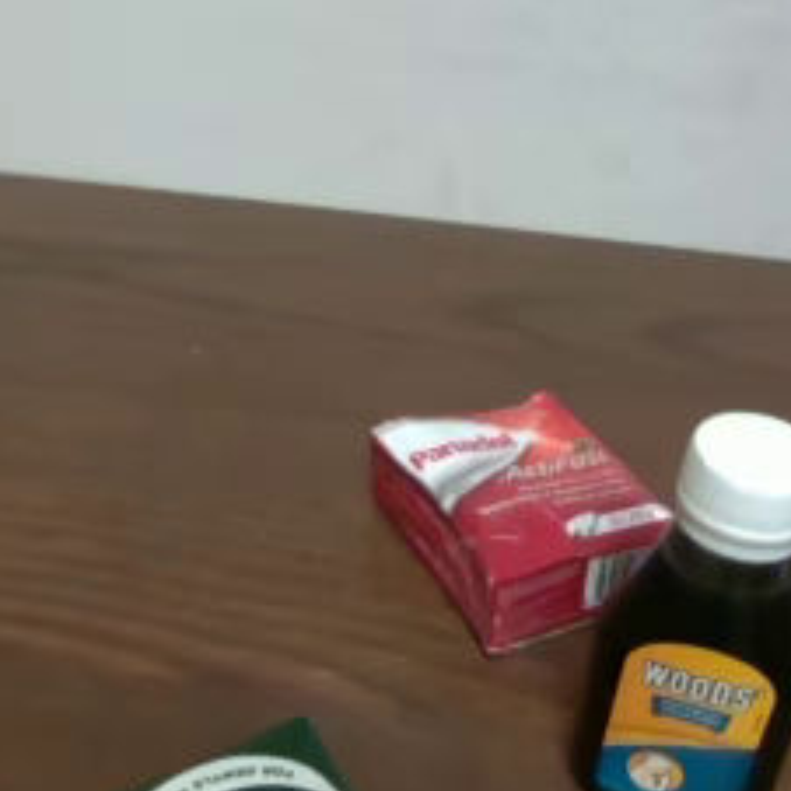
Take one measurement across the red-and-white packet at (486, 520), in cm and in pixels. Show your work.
Physical size ≈ 7.2 cm
Edges: (424, 566), (596, 440)
Size in the image = √((596 - 424)² + (566 - 440)²) = 213 px
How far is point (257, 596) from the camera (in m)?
0.358
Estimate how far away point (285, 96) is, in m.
0.591
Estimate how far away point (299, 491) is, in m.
0.404
